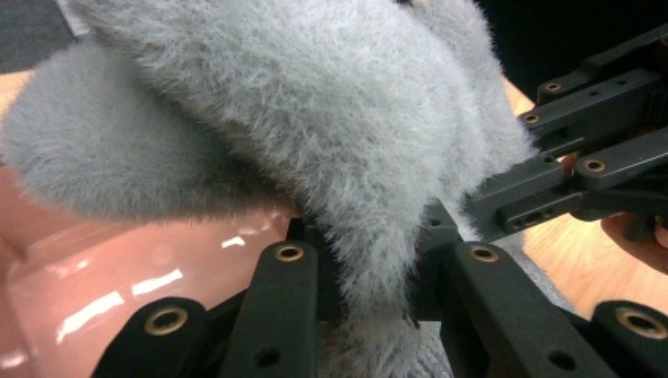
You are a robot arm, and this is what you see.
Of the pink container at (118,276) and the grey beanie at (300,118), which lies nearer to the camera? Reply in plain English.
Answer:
Depth-wise, of the pink container at (118,276) and the grey beanie at (300,118), the nearer is the grey beanie.
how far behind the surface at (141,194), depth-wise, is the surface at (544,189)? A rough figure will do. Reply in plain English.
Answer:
Depth-wise, the surface at (544,189) exceeds the surface at (141,194) by 1 inch.
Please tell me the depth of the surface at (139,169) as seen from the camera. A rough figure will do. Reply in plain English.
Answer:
In this image, the depth of the surface at (139,169) is roughly 3 inches.
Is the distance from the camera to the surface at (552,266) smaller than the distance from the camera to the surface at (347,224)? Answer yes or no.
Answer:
no
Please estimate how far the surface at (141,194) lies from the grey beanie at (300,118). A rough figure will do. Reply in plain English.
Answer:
As the crow flies, the surface at (141,194) to the grey beanie at (300,118) is 2 inches.
